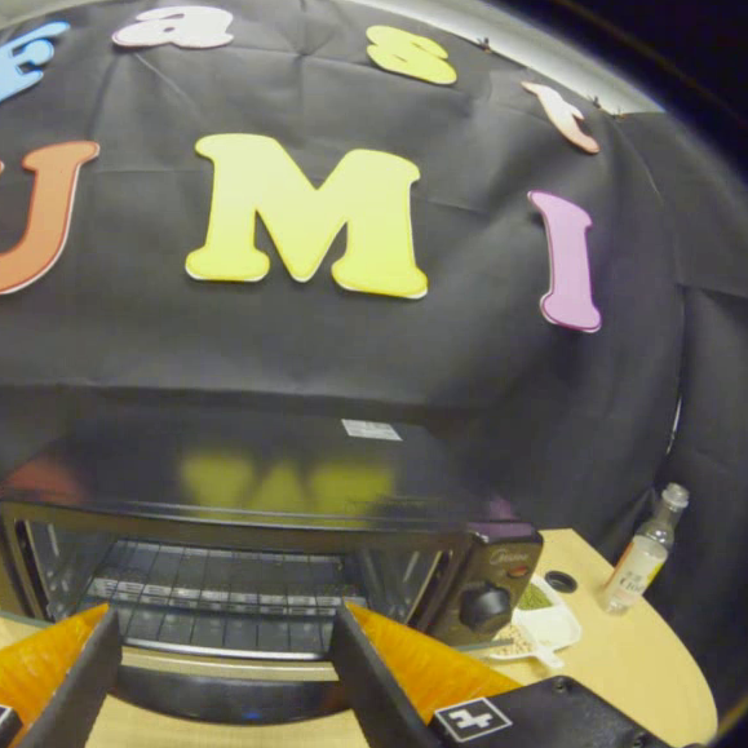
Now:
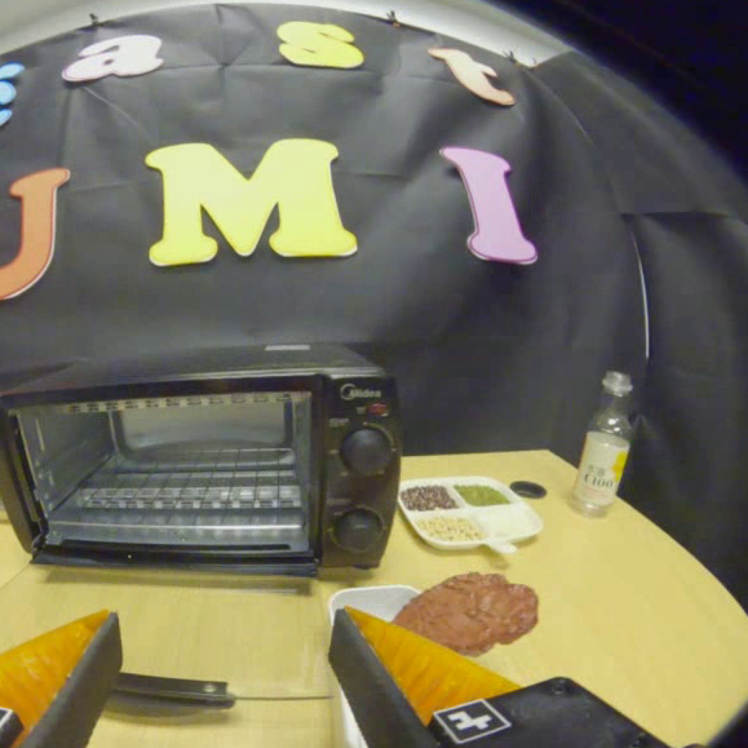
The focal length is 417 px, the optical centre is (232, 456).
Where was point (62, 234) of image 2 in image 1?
[79, 222]
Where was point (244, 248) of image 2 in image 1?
[301, 272]
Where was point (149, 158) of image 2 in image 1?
[200, 144]
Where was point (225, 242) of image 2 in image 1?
[279, 260]
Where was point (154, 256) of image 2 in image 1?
[191, 266]
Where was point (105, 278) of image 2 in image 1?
[123, 283]
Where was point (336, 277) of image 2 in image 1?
[399, 321]
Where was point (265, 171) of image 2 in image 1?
[336, 182]
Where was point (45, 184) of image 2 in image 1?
[68, 158]
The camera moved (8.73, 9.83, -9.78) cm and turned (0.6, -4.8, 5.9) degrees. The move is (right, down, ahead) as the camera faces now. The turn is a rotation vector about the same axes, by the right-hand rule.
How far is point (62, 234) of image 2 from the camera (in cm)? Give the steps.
In image 1: (79, 222)
Lens distortion: too large to triangulate
Depth ~ 59.8 cm
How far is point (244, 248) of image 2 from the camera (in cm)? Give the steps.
In image 1: (301, 272)
Lens distortion: too large to triangulate
Depth ~ 60.6 cm
